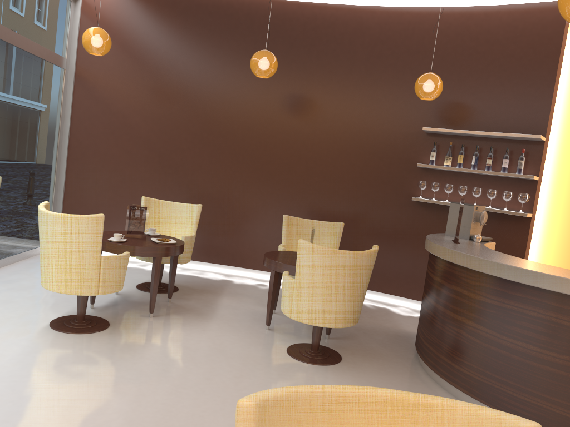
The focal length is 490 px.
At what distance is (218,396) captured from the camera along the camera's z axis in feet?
10.7

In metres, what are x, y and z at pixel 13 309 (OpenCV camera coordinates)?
(-2.40, 0.86, 4.37)

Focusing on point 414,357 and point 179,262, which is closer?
point 414,357

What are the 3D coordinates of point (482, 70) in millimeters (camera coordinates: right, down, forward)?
(2380, -1724, 5937)

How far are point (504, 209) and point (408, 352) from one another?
2.18 metres

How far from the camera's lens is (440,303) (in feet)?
13.1

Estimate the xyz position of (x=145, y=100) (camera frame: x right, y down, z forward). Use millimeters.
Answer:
(-1937, -1560, 6831)

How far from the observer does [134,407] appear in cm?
298

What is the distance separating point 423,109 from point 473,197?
127cm

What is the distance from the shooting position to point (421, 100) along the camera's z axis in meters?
6.26

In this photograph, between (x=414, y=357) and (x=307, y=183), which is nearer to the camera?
(x=414, y=357)

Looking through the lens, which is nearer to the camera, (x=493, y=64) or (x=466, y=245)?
(x=466, y=245)

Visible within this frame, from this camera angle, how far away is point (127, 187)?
693 centimetres

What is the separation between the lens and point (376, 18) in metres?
6.41

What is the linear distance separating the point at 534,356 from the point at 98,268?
10.5 feet

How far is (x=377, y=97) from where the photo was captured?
645 centimetres

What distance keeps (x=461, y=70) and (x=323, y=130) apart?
1.87m

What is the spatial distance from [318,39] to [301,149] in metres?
1.49

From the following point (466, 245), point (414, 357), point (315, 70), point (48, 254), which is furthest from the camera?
point (315, 70)

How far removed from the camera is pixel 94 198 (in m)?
6.95

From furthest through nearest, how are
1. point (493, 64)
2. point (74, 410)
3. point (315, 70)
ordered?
1. point (315, 70)
2. point (493, 64)
3. point (74, 410)

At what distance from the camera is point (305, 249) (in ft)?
12.6

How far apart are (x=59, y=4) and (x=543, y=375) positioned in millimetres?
6627
